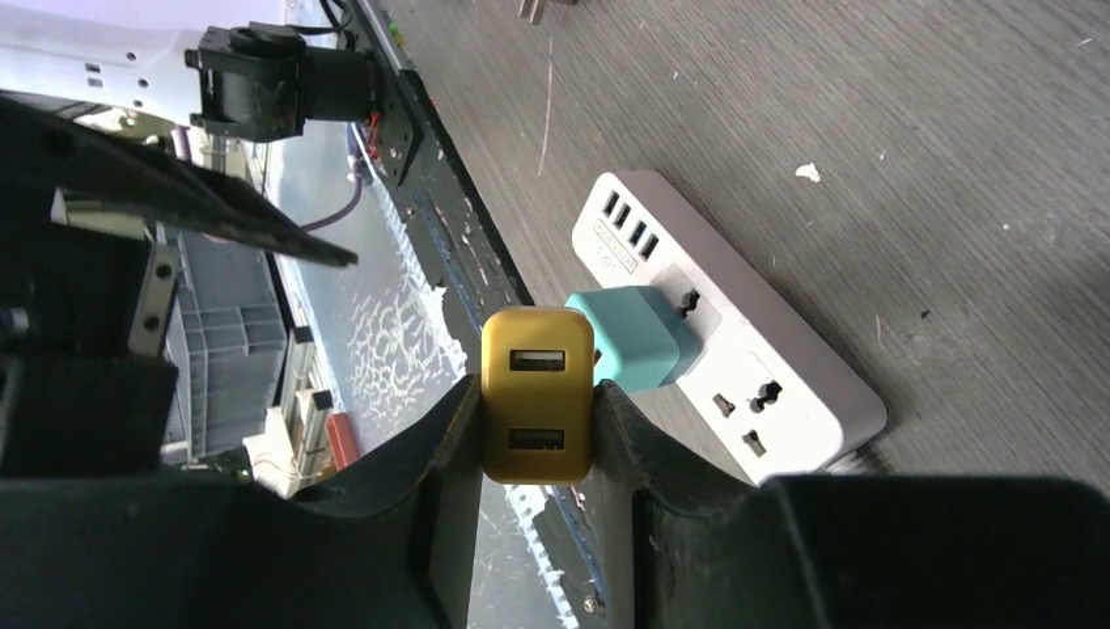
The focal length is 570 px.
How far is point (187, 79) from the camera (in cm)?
41.8
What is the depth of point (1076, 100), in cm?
15.6
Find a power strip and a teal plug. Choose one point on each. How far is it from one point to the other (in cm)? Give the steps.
Power strip: pixel (792, 412), depth ~ 20.7 cm
Teal plug: pixel (645, 341), depth ~ 22.2 cm
Difference across the image ~ 5.7 cm
Depth difference = 22.2 - 20.7 = 1.5 cm
Total distance = sqrt(difference across the image**2 + depth difference**2) = sqrt(5.7**2 + 1.5**2) = 5.9 cm
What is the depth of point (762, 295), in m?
0.231
